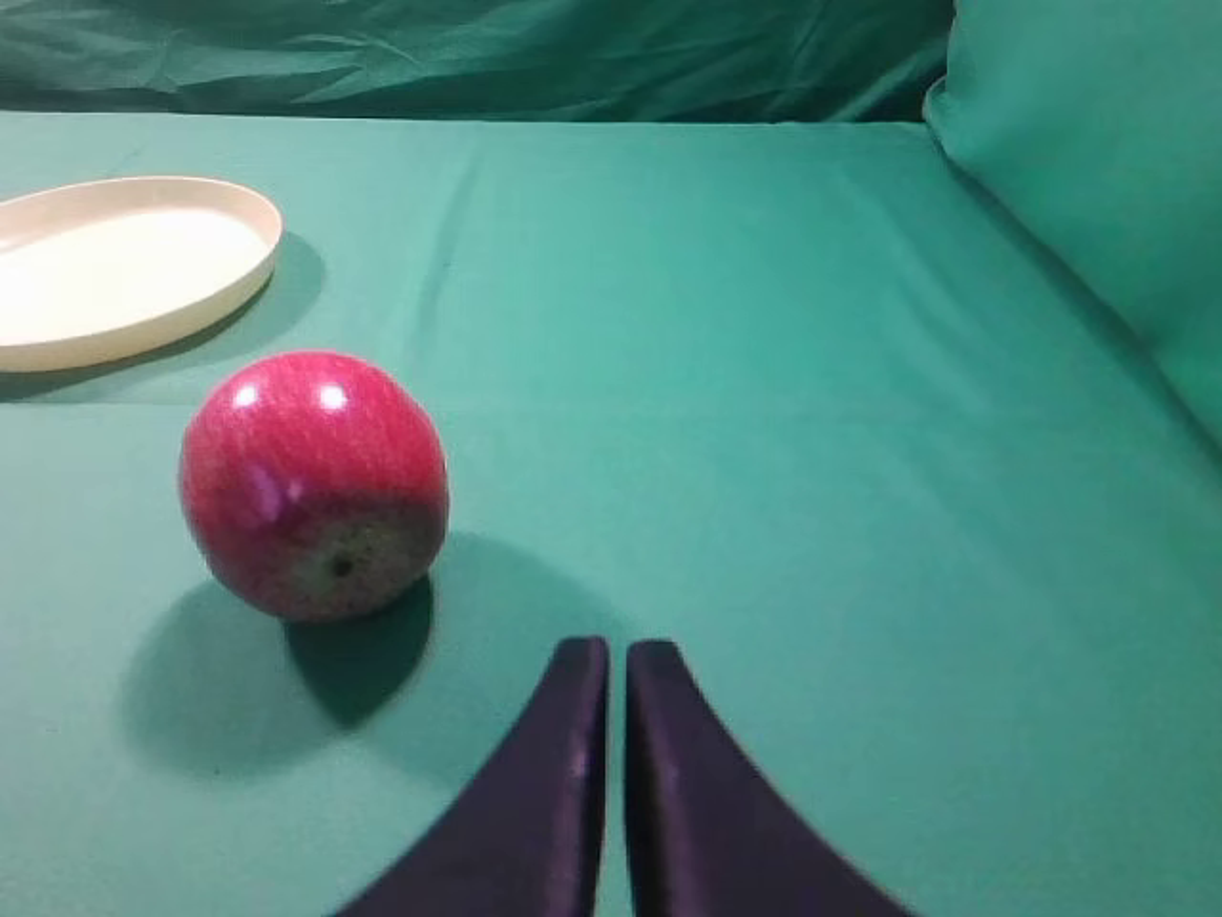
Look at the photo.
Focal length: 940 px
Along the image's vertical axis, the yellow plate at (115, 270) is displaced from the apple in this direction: up.
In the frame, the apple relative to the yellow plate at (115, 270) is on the right.
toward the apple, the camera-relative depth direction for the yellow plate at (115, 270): closer
